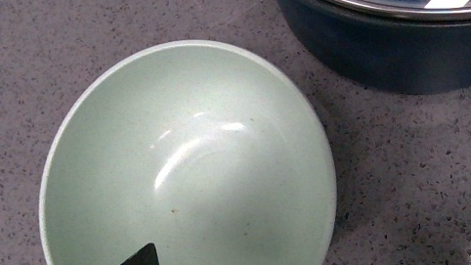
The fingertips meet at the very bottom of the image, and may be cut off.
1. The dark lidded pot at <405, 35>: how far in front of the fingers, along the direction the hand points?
5.6cm.
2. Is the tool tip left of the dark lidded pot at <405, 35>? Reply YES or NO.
YES.
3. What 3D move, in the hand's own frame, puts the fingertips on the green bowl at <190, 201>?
Left by 5.5cm, down by 5.2cm and forward by 9.6cm.
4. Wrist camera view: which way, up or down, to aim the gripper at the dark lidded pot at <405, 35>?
Up.
